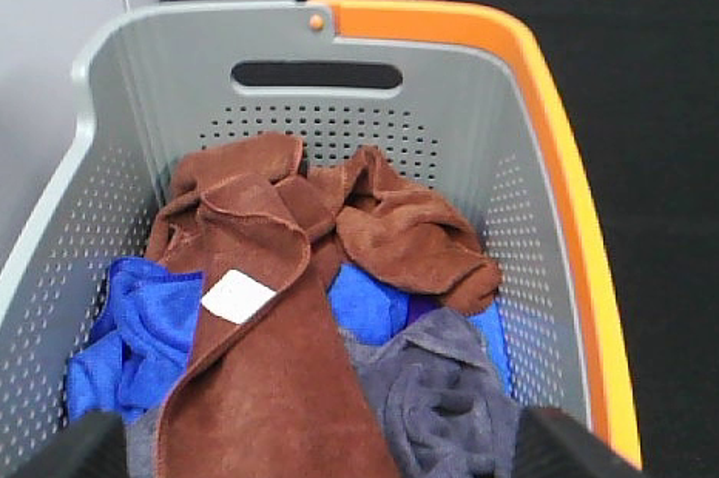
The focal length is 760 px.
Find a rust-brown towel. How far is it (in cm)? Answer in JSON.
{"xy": [281, 389], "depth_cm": 37.2}
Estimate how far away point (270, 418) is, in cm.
35.8
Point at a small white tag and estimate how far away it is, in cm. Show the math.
Pixel: (238, 298)
Opposite edges: (218, 317), (254, 281)
Span in pixels = √((254 - 218)² + (317 - 281)²) = 51 px
Real span ≈ 2.8 cm
Distance from the camera = focal length · real span / span in pixels = 760 · 2.8 / 51 = 41.7 cm
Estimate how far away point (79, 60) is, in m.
0.438
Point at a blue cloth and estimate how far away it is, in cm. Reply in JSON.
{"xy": [142, 336], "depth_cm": 43.3}
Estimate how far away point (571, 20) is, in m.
0.796
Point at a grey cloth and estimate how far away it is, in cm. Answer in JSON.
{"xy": [452, 423], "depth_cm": 39.2}
